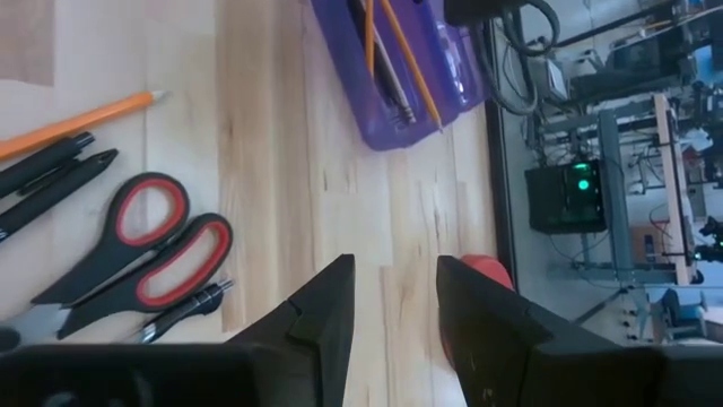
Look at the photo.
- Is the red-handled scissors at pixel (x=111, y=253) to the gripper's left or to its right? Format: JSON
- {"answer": "left"}
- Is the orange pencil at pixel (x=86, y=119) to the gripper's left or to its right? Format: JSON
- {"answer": "left"}
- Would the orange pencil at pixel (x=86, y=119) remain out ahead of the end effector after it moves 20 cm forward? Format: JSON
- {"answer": false}
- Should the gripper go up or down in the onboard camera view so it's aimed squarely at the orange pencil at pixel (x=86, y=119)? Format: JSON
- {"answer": "up"}
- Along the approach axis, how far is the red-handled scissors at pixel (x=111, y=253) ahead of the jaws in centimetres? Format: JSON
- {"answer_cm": 7.8}
